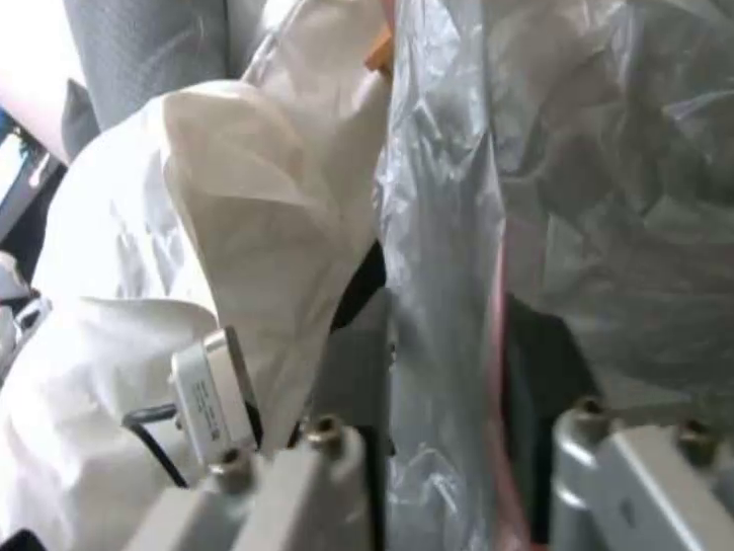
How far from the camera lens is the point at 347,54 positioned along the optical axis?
0.612 m

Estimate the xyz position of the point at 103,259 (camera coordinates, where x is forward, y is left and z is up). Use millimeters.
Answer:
(432, 222, 10)

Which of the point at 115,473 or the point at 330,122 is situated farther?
the point at 330,122

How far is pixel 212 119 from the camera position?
40.3cm

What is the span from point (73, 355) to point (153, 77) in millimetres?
289

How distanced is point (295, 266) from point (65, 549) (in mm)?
259

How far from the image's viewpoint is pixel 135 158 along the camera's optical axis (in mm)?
381

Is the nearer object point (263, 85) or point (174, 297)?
point (174, 297)

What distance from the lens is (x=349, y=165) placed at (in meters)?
0.582

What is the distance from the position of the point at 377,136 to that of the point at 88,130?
2.598 feet

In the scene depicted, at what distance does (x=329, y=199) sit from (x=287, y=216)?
0.062 meters

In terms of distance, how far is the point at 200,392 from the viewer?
7.79 inches

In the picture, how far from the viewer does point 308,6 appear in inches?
23.94

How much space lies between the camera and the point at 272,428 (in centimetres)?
50.9

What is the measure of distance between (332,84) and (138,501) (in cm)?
39.2

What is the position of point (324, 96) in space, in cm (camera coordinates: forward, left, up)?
(59.5, 4.9, 16.2)

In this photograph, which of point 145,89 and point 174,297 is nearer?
point 174,297

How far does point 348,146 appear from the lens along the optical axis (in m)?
0.586

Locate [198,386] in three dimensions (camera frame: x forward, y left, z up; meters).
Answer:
(0.198, 0.065, -0.032)

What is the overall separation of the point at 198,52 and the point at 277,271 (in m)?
0.287

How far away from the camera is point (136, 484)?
0.444 metres
